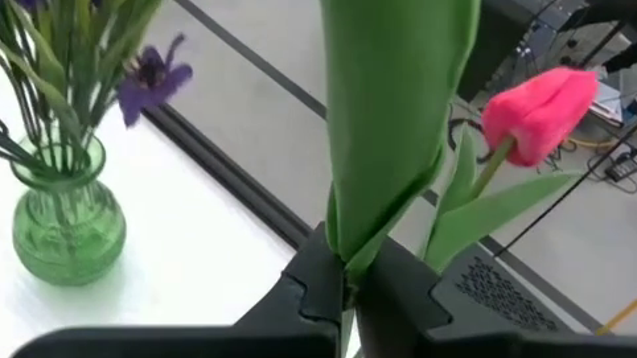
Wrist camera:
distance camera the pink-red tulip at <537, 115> 15.6 cm
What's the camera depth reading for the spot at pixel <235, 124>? 173.9 cm
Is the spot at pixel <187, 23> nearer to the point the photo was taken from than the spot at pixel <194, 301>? No
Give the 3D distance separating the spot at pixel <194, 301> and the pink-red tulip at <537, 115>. 31.2 cm
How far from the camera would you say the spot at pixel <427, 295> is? 6.8 cm
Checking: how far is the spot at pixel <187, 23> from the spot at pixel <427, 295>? 221.3 cm
